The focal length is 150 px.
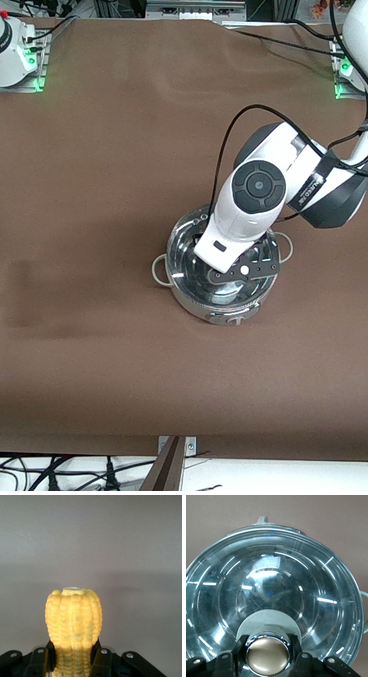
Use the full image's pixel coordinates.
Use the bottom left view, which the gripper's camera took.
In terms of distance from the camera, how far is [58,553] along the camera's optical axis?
23.7 cm

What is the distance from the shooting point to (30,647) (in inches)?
10.60

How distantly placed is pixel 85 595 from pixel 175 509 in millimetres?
206

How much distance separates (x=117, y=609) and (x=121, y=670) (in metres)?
0.149

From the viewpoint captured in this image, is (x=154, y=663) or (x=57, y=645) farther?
(x=154, y=663)

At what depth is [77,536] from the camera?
0.758 ft

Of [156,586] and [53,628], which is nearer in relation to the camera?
[53,628]

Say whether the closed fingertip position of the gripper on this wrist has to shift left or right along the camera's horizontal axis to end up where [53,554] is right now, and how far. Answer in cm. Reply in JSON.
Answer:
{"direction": "left", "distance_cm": 4.5}

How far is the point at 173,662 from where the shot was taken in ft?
0.866

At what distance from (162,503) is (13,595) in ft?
0.922

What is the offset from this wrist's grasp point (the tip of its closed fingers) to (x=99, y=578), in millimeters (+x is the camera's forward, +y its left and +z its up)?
(79, -29, 73)

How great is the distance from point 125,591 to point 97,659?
0.506ft

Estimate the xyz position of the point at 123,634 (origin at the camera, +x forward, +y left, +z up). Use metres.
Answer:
(0.258, -0.056, -0.084)

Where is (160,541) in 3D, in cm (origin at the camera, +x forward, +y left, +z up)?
(22.8, -10.7, 6.9)

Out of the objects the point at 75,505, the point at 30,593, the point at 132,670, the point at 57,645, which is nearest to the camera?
the point at 132,670

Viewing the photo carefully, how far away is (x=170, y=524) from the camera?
22.3cm

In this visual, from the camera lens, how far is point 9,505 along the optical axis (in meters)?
0.226

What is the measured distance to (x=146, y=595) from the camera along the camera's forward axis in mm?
244

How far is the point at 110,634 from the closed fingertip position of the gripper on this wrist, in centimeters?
11.1

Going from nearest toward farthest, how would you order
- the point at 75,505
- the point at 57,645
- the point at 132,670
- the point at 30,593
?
the point at 132,670
the point at 57,645
the point at 75,505
the point at 30,593

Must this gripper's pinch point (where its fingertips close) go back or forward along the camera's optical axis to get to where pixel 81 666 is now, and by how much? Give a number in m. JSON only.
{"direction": "back", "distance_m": 0.043}

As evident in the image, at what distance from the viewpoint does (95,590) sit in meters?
0.245

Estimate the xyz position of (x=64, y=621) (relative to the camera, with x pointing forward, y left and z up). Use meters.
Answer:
(0.110, 0.020, -0.027)

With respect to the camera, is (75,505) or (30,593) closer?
(75,505)

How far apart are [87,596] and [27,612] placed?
7.27 inches

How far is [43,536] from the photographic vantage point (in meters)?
0.233

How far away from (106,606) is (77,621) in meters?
0.145
